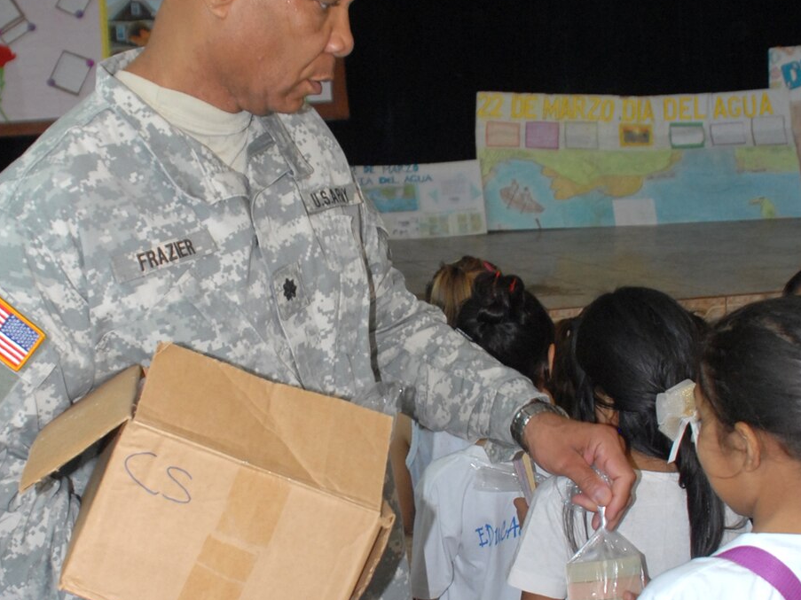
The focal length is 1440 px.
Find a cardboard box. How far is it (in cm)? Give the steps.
Pixel: (224, 504)
Endpoints: (40, 433), (377, 561)
Span in pixels = √((377 - 40)² + (561 - 433)²) = 360 px
Actual span ≈ 39.6 cm
Depth = focal length · actual span / span in pixels = 1440 · 39.6 / 360 = 158.4 cm
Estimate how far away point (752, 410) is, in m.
1.753
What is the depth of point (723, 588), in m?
1.658
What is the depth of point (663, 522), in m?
2.143
